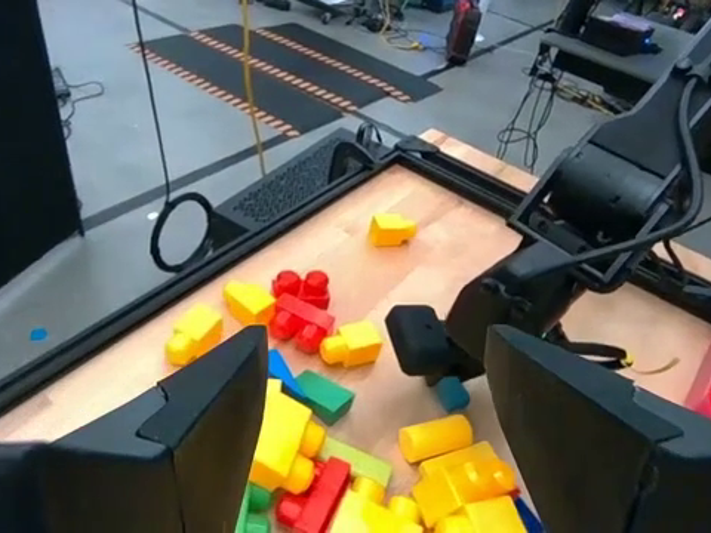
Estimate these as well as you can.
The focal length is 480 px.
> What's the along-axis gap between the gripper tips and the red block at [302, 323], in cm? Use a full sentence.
Moving straight along its axis, the tool tip reaches the level of the red block at [302, 323] after 34.8 cm.
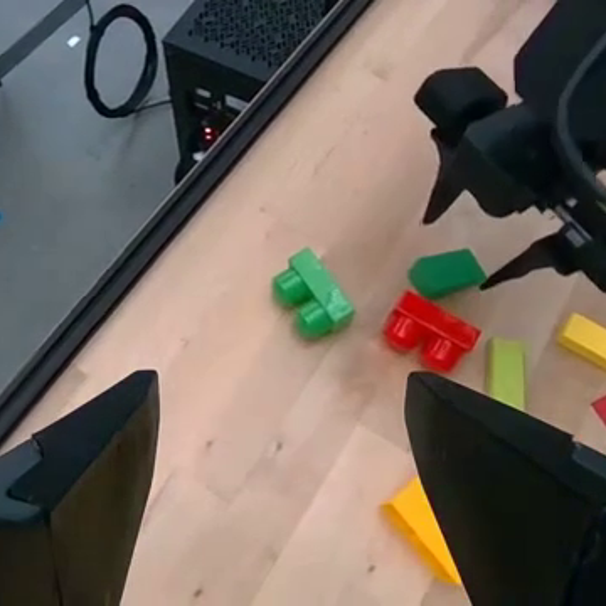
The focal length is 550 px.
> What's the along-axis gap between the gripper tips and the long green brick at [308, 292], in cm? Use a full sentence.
Moving straight along its axis, the tool tip reaches the level of the long green brick at [308, 292] after 30.8 cm.
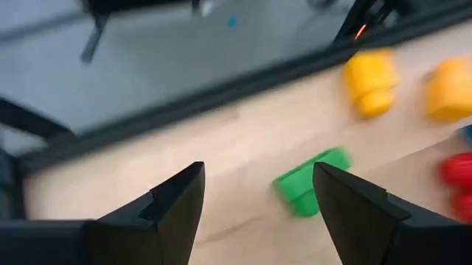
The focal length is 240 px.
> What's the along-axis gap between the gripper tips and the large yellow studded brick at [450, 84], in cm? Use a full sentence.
Moving straight along its axis, the tool tip reaches the level of the large yellow studded brick at [450, 84] after 13.1 cm.
